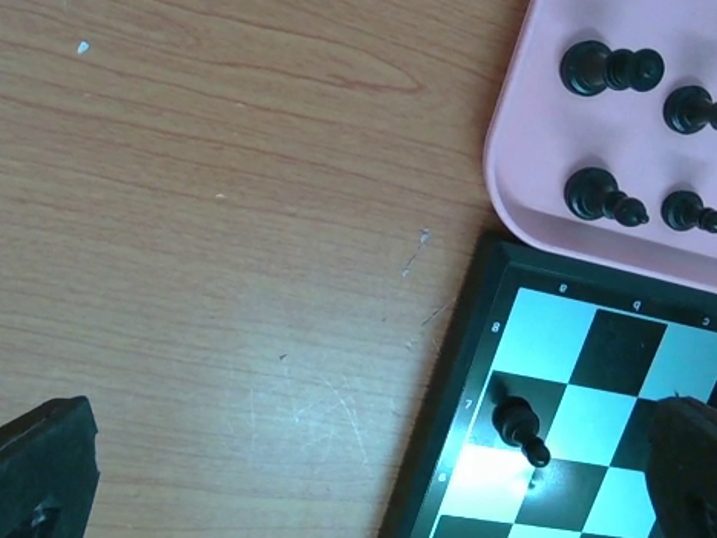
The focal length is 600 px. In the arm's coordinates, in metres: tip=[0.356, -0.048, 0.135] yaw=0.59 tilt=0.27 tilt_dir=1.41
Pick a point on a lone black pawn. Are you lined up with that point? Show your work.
Lone black pawn: pixel (520, 428)
Going straight down, the gripper lands at: (307, 238)
Error right in the image ≈ 0.073 m
Error up in the image ≈ -0.069 m
Image right, in the arm's axes = (cos(yaw), sin(yaw)) = (cos(0.59), sin(0.59)) = (0.831, 0.556)
Image up, in the arm's axes = (-sin(yaw), cos(yaw)) = (-0.556, 0.831)
Move = error right * image right + error up * image up = 0.073 * (0.831, 0.556) + (-0.069) * (-0.556, 0.831) = (0.099, -0.017) m
New position = tip + move = (0.356, -0.048) + (0.099, -0.017) = (0.455, -0.065) m
Length of the move = sqrt(0.099^2 + (-0.017)^2) = 0.100 m
Lined up (within 0.02 m)? 0.100 >= 0.02, so no
